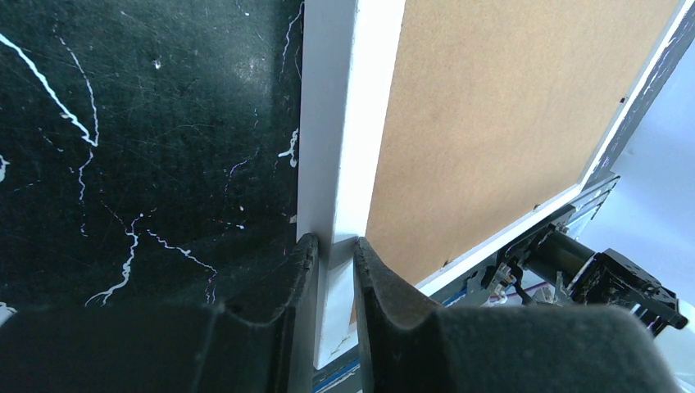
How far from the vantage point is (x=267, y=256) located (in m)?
0.157

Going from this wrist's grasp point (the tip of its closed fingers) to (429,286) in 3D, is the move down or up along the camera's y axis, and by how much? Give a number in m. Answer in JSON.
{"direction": "down", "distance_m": 0.042}

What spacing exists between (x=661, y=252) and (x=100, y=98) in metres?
0.791

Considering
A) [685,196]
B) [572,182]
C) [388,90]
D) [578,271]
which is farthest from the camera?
[685,196]

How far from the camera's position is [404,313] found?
0.236ft

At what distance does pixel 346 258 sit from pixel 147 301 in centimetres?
7.8

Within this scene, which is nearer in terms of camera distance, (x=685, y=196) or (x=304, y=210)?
(x=304, y=210)

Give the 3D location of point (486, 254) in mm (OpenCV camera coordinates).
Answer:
(117, 44, 285)

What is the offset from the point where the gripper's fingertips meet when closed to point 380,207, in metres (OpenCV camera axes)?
(0.020, -0.014, 0.011)

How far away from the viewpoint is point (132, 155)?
0.100m

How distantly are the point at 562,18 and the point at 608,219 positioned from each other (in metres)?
0.608

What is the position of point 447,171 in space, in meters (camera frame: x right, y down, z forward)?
(0.055, -0.015, 0.181)

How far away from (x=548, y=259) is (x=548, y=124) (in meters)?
0.254

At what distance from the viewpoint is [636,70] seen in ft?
1.047

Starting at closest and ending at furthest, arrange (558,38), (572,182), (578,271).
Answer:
(558,38), (572,182), (578,271)

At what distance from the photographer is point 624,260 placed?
391 mm

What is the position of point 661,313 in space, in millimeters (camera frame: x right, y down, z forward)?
(312, 110, 340)

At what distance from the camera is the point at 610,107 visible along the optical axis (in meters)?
0.326

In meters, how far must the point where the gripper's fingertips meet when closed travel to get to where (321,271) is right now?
0.015

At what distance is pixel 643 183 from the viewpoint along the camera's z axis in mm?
586

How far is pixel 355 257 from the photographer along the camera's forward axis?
4.63 inches

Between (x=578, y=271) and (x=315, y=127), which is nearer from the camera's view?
(x=315, y=127)

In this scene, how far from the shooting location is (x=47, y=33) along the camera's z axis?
0.076m

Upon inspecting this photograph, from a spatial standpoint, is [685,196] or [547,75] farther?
[685,196]

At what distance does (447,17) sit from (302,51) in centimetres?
5.4

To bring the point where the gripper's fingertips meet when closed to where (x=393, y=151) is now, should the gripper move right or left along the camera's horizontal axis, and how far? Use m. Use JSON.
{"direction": "right", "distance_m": 0.024}

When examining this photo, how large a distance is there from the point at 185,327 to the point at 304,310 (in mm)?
49
